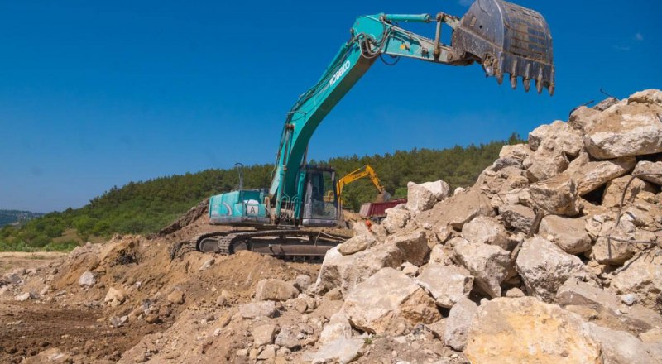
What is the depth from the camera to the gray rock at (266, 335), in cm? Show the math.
Edges: (251, 332), (276, 332)
True size across the line of sight ~ 23.7 cm
Apparent size = 276 - 251 = 25 px
Focal length ~ 540 px
Distance from the camera = focal length * true size / apparent size = 540 * 23.7 / 25 = 511.9 cm
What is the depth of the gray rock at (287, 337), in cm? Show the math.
Edges: (274, 342), (300, 342)
True size across the line of sight ~ 24.5 cm
Apparent size = 300 - 274 = 26 px
Distance from the camera = focal length * true size / apparent size = 540 * 24.5 / 26 = 508.8 cm
